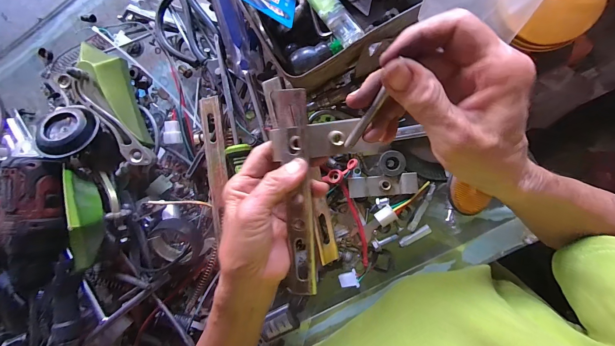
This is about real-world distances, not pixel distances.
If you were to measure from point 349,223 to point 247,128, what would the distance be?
161 mm

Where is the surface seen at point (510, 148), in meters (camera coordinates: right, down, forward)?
(0.118, -0.014, 0.162)

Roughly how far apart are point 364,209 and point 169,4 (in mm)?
337

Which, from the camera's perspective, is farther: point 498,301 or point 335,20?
point 335,20

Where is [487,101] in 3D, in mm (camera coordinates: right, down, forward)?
(103, -41, 160)

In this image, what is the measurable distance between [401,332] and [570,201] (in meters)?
0.168

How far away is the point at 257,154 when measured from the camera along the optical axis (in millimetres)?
247

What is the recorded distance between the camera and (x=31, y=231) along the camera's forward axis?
30.6 centimetres

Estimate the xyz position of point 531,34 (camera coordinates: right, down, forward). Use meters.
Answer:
(0.195, -0.121, 0.241)

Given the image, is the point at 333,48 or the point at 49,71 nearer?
the point at 333,48

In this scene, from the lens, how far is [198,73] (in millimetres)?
341

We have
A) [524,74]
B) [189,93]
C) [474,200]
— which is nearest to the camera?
[524,74]

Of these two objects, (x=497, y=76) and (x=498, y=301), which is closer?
(x=497, y=76)

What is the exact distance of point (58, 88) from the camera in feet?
1.232

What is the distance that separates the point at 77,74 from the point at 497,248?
496 millimetres

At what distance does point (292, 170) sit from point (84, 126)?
259mm

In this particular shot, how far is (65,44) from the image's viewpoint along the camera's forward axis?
0.377 meters

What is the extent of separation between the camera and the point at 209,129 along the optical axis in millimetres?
323

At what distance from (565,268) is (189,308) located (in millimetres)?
402

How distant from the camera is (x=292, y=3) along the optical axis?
0.924ft

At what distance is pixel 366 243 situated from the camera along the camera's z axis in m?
0.315

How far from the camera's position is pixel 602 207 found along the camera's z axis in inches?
8.84

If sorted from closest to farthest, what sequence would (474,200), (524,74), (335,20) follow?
1. (524,74)
2. (335,20)
3. (474,200)
